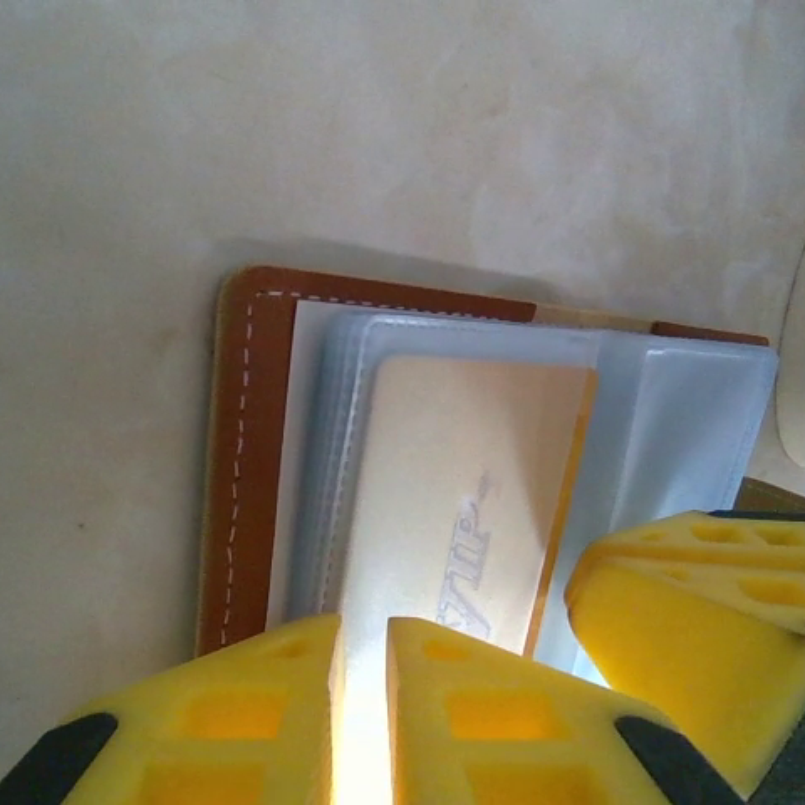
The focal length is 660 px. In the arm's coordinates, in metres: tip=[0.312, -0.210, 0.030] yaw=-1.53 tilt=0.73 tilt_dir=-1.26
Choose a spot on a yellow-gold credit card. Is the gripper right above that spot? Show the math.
Yellow-gold credit card: pixel (463, 487)
Where the gripper would land: (347, 635)
Offset right in the picture ≈ 0.022 m
Offset up in the picture ≈ 0.018 m
Picture right, in the arm's axes = (cos(yaw), sin(yaw)) = (cos(-1.53), sin(-1.53)) = (0.041, -0.999)
Picture up, in the arm's axes = (-sin(yaw), cos(yaw)) = (0.999, 0.041)
Move = offset right · picture right + offset up · picture up = 0.022 · (0.041, -0.999) + 0.018 · (0.999, 0.041) = (0.019, -0.021) m
Goal = tip + move = (0.312, -0.210) + (0.019, -0.021) = (0.331, -0.231) m
Length of the move = √(0.019² + (-0.021)²) = 0.028 m
Lined up (within 0.02 m)? 0.028 ≥ 0.02, so no
